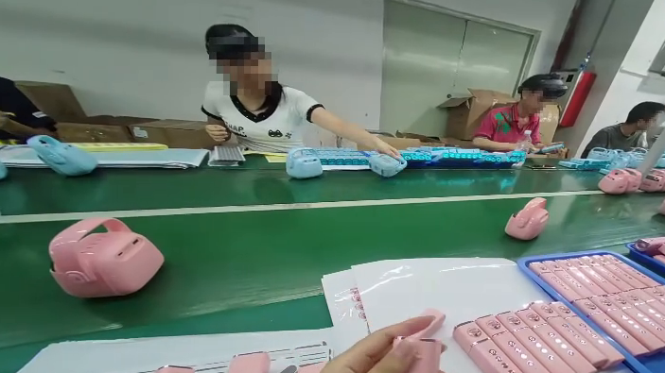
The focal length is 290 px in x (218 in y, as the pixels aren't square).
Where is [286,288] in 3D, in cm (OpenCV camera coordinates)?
(-7.3, 20.5, 45.9)

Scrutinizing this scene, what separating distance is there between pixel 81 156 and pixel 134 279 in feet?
2.545

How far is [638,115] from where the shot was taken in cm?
172.1

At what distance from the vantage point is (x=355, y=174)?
1.244 meters

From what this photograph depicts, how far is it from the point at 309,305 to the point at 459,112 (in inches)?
138.87

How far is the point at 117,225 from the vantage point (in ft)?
1.728

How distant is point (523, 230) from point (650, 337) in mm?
354

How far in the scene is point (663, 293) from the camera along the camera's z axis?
319 millimetres

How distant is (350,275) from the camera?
1.494ft

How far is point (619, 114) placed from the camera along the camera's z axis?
271.8 centimetres

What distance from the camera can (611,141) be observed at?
206.7cm

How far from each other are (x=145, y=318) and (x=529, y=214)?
0.684 metres

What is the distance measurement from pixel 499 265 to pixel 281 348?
0.369 metres

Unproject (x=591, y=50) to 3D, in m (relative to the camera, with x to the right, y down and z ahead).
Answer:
(2.544, -1.844, 2.825)

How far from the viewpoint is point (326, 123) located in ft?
4.532

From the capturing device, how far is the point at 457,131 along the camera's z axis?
329.2cm

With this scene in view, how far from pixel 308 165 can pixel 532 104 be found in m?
1.398

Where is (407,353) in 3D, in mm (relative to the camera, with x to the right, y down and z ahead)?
(40, 134, 152)
